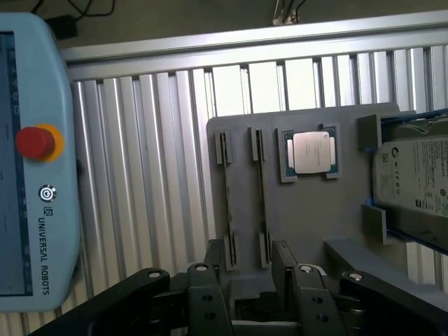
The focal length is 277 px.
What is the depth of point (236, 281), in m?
0.30
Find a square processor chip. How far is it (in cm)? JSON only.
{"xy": [311, 153], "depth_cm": 28.3}
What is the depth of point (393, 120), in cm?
25.2
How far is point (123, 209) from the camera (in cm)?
31.0
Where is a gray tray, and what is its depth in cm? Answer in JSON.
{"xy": [350, 224], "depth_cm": 30.1}
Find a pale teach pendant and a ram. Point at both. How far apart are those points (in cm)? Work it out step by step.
Pale teach pendant: pixel (42, 210), depth: about 27.0 cm
Ram: pixel (263, 197), depth: about 29.1 cm
Offset across the image: about 22.2 cm
Depth offset = 29.1 - 27.0 = 2.1 cm
Straight-line distance = sqrt(offset across the image^2 + depth offset^2) = sqrt(22.2^2 + 2.1^2) = 22.3 cm
